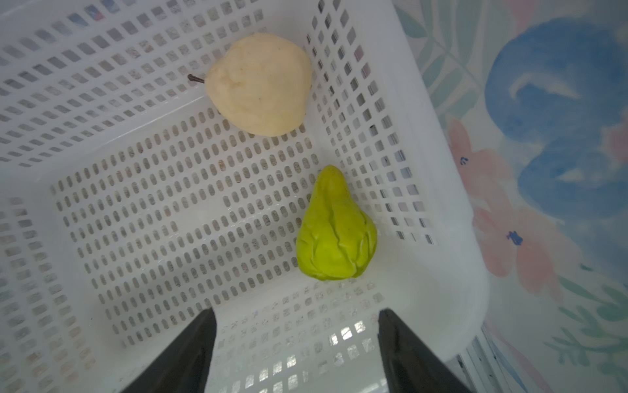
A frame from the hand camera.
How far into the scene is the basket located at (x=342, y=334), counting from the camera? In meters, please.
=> 0.159 meters.
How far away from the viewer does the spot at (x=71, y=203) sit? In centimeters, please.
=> The camera is 21.8 centimeters from the spot at (x=71, y=203).
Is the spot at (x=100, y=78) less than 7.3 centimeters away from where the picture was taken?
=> No.
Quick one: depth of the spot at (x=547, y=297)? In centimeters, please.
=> 15.8 centimeters, roughly.
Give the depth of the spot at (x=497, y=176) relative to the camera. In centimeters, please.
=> Maybe 15.5 centimeters.
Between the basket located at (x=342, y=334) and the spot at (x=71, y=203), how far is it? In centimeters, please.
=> ~27.8 centimeters
